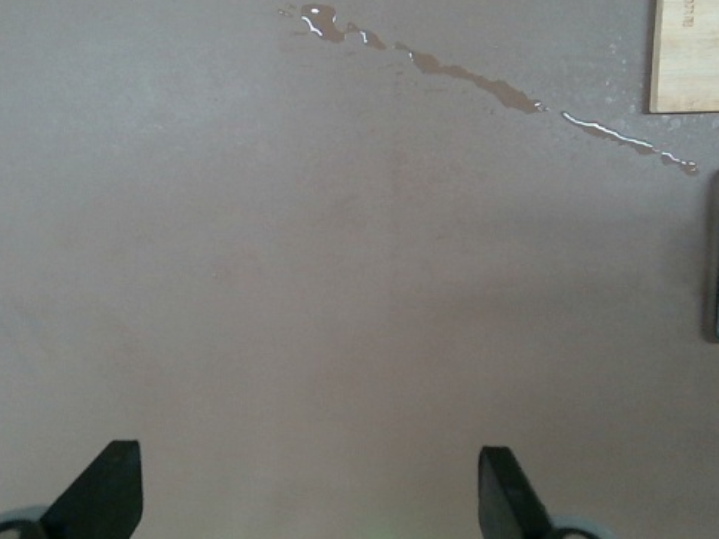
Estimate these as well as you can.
- Depth reading at the point at (242, 241)?
(A) 1359 millimeters
(B) 646 millimeters
- B
- How far does the camera sit from the point at (135, 515)?
(A) 298 millimeters
(B) 213 millimeters
(C) 152 millimeters
(D) 418 millimeters
- C
- What's the distance from my viewpoint to the point at (700, 213)?
(A) 417 millimeters
(B) 645 millimeters
- B
